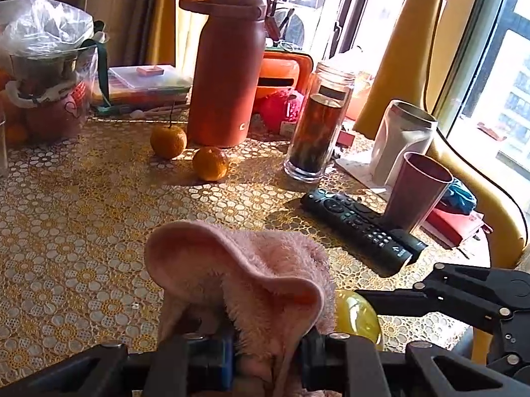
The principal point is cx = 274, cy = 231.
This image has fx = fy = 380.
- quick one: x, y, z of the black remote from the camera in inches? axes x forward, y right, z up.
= (18.1, 4.8, -0.1)
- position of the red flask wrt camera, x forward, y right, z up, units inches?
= (20.4, -2.2, 8.5)
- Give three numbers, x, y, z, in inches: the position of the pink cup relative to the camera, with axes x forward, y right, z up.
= (18.3, 7.8, 2.0)
